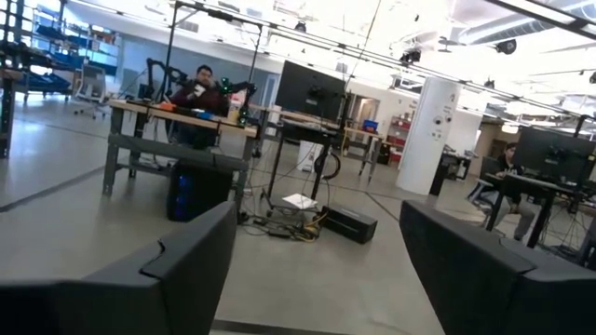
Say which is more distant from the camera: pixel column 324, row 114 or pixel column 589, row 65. Pixel column 589, row 65.
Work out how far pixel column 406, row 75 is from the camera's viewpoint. Approximately 4.63 meters.
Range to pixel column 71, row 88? Approximately 4.59 meters.
